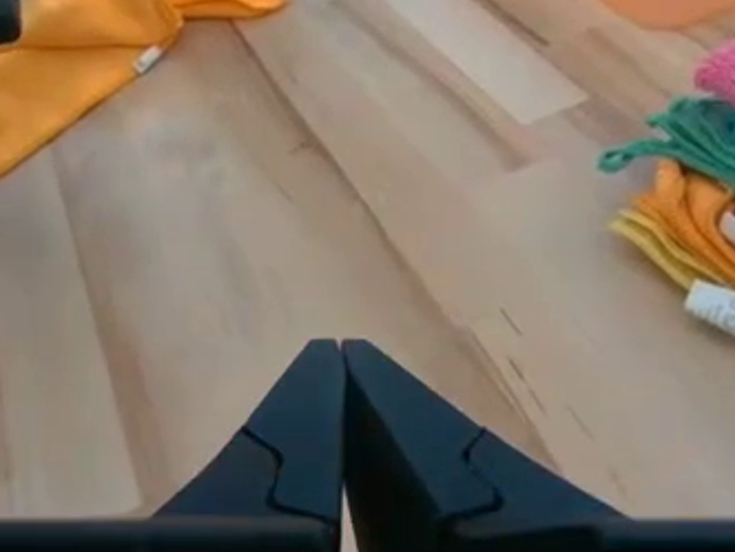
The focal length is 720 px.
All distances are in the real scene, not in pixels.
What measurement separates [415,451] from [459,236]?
0.260 metres

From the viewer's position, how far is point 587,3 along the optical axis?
43.5cm

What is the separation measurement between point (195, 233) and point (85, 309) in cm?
6.3

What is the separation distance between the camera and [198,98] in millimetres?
413

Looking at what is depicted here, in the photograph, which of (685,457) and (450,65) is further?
(450,65)

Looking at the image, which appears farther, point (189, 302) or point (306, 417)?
point (189, 302)

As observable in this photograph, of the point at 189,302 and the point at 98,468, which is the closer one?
the point at 98,468

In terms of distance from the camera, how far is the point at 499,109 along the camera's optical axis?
1.249 ft

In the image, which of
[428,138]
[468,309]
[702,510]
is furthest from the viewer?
[428,138]

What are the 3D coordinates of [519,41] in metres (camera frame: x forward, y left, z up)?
(0.418, -0.086, 0.135)

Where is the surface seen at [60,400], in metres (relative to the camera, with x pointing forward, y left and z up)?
(0.288, 0.127, -0.052)

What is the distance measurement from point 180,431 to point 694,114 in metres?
0.239

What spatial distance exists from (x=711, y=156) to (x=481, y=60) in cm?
15.4

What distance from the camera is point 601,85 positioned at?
0.386 metres

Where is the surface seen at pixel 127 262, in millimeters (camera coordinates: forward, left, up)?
(334, 115, 6)

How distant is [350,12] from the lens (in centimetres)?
45.6

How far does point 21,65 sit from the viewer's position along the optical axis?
417 millimetres

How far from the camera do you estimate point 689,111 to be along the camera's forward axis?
0.302 m

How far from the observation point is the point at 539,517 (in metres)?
0.061

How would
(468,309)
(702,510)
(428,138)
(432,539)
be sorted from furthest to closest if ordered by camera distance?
(428,138), (468,309), (702,510), (432,539)

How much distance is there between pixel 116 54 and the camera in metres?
0.430

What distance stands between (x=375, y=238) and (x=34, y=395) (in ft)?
0.536

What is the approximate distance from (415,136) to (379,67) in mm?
66
